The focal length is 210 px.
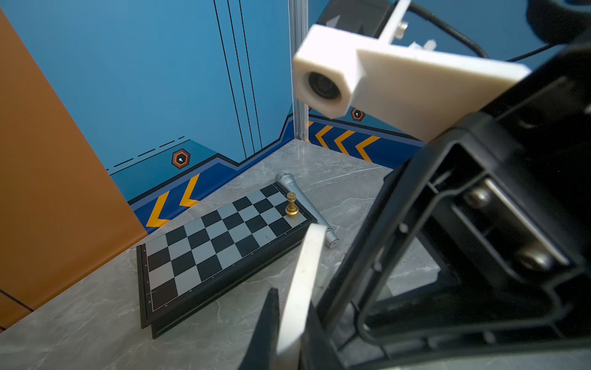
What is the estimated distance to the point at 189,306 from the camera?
32.7 cm

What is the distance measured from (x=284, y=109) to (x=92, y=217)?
23.04 inches

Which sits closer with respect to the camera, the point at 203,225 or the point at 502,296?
the point at 502,296

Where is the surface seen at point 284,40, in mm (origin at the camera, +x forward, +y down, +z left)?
(645, -408, 11)

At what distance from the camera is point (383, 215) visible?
7.9cm

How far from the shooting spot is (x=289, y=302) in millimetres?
73

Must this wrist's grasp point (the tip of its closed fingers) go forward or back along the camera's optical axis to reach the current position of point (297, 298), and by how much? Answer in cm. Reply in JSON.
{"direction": "back", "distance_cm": 2.0}

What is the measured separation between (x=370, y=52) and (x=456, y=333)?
10.0cm

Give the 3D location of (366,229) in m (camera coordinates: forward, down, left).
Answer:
(0.096, 0.021, -0.037)

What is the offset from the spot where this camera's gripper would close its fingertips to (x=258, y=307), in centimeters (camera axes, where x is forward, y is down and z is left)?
(24.0, 14.0, 4.7)

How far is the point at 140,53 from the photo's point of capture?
1.260 ft

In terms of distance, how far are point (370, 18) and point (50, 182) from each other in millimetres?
502

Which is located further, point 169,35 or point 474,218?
point 169,35

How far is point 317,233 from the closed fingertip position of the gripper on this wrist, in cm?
3.2

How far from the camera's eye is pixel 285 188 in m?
0.50

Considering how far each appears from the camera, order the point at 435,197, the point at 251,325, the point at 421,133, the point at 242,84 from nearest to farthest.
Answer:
the point at 435,197
the point at 421,133
the point at 251,325
the point at 242,84

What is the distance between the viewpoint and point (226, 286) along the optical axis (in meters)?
0.36

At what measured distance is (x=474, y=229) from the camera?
68 millimetres

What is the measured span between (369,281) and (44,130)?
48.6 centimetres

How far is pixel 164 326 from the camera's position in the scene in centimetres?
31.7

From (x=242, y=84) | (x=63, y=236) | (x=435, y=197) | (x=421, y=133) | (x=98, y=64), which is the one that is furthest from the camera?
(x=242, y=84)

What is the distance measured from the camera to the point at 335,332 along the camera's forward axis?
74 mm

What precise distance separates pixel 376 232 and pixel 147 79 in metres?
0.49

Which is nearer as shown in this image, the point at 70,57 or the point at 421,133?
the point at 421,133

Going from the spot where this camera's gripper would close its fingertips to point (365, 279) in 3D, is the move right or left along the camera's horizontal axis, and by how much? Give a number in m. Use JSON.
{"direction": "right", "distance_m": 0.028}

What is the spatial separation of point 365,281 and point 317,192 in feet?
1.54

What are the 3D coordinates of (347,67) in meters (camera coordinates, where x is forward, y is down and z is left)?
(0.091, -0.047, -0.026)
